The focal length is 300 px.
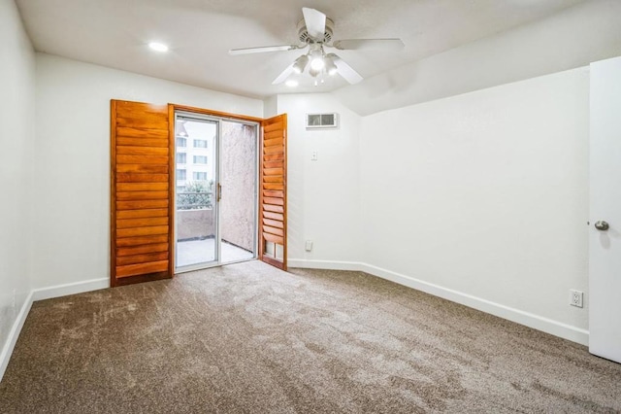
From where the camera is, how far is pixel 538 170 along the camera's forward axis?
2477 mm

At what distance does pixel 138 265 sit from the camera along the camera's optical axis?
11.5ft

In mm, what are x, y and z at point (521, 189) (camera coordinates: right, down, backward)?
(1821, -155, -2574)

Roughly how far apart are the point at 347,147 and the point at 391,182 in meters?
0.80

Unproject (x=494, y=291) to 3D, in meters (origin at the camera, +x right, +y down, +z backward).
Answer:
(1.70, 0.77, -2.75)

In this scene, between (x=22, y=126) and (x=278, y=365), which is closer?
(x=278, y=365)

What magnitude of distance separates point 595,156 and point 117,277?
14.7 feet

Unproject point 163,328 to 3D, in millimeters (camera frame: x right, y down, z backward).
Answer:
(-1189, 985, -2412)

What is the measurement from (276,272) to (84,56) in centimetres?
313

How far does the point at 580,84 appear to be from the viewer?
224 cm

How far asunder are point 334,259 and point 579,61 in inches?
123

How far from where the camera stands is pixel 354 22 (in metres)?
2.28

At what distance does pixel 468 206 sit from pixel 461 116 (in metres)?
0.91

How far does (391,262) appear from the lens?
3723 mm

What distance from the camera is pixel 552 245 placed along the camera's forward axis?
241 cm

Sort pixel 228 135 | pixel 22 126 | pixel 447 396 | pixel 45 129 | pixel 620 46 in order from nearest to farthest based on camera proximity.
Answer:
pixel 447 396 → pixel 620 46 → pixel 22 126 → pixel 45 129 → pixel 228 135

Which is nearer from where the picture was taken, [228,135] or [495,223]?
[495,223]

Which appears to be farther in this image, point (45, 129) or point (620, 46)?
point (45, 129)

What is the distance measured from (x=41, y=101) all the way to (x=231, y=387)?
3269mm

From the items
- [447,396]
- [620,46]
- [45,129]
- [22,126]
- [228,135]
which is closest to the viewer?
[447,396]

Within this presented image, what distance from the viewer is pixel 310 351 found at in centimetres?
210

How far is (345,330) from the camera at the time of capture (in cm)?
241

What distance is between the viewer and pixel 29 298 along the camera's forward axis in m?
2.76
